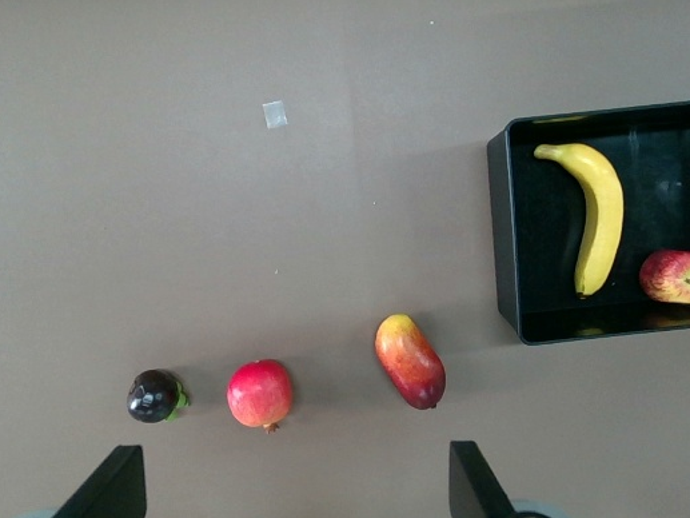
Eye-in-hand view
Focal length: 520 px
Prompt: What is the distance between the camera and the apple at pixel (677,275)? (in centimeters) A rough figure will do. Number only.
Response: 59

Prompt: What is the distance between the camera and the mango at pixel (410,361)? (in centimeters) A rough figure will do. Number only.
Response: 61

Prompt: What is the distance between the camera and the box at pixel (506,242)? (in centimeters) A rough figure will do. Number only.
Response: 58

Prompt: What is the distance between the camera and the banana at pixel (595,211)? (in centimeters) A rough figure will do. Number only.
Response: 62

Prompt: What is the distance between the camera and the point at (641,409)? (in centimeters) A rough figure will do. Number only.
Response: 68

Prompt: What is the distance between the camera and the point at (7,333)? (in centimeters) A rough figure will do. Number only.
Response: 64

